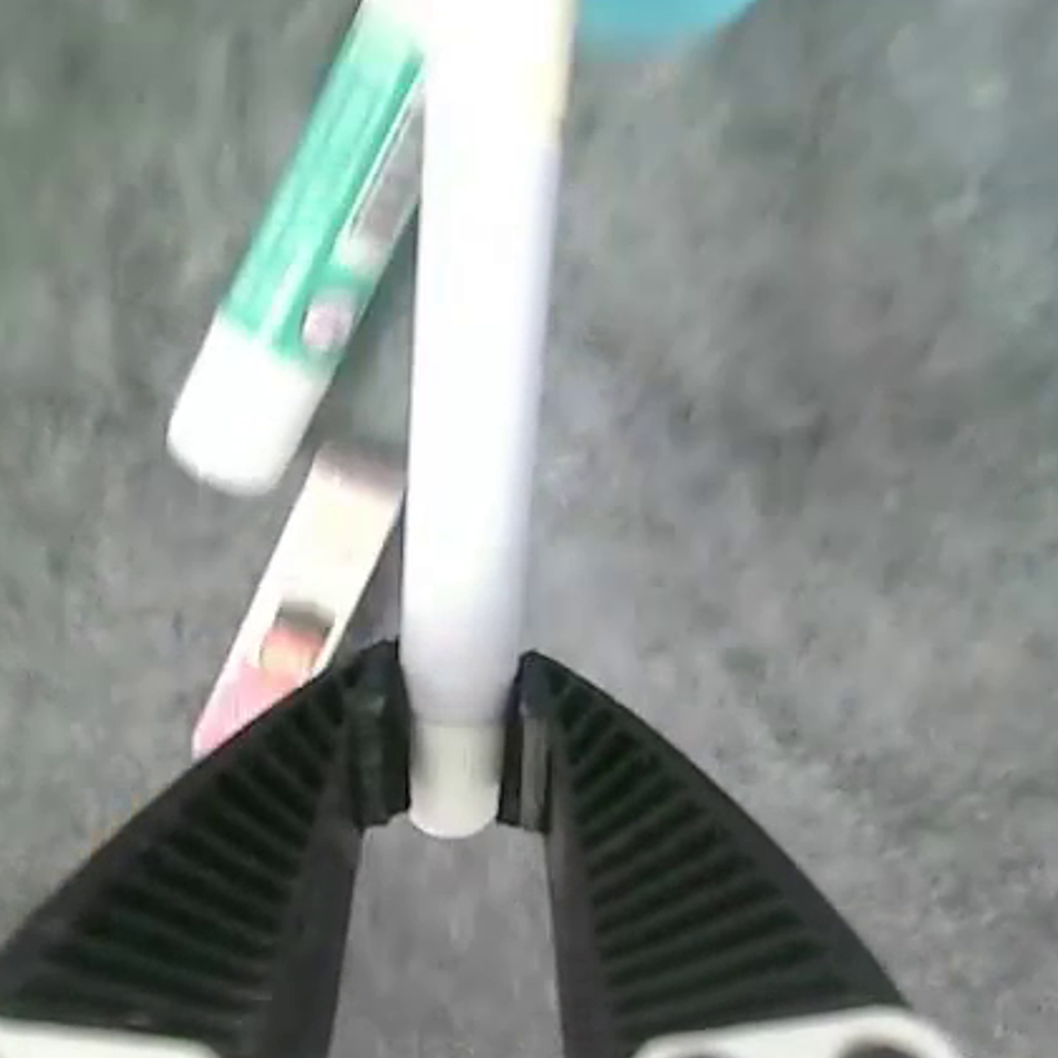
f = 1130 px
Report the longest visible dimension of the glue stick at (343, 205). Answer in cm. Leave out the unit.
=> 7.6
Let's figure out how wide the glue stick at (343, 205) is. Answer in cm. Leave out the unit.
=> 1.9
